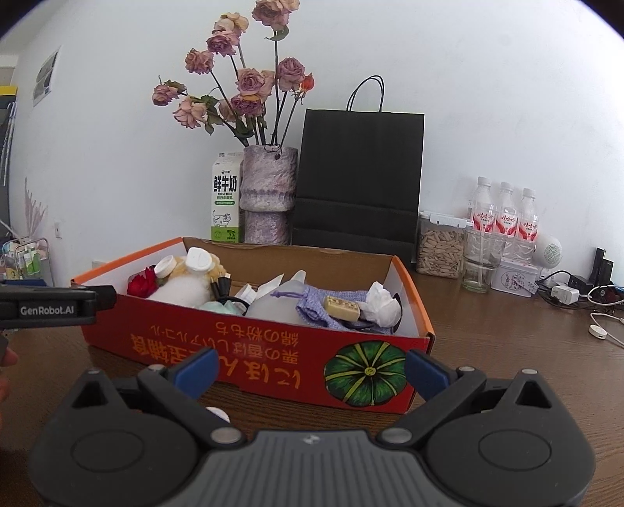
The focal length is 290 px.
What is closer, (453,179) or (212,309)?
(212,309)

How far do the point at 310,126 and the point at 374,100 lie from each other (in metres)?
0.17

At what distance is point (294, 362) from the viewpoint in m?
0.19

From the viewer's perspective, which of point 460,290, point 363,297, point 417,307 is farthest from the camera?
point 460,290

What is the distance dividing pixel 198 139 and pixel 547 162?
0.95m

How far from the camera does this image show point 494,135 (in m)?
0.52

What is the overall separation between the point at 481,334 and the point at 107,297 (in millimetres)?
409

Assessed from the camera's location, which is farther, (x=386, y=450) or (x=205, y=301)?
(x=205, y=301)

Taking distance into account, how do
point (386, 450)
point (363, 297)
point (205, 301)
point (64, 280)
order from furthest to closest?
point (64, 280)
point (363, 297)
point (205, 301)
point (386, 450)

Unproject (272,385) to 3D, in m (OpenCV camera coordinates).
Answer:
(-0.030, 0.077, 0.205)

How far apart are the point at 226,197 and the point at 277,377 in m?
0.56

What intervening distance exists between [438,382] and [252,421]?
142 mm

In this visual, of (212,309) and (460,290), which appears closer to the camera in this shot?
(212,309)

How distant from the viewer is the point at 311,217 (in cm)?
59.3

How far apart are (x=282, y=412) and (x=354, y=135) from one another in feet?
1.73

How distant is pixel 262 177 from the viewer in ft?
1.92

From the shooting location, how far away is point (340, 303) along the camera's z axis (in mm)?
264

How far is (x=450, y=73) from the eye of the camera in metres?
0.50

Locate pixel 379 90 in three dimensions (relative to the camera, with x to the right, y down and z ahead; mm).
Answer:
(155, -442, 554)

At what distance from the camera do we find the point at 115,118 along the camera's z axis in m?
0.78

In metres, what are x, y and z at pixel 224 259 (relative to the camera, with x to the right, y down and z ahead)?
(-0.133, -0.033, 0.426)

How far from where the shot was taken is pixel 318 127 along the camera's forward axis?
54.5 cm

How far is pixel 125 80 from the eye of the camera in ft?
2.36
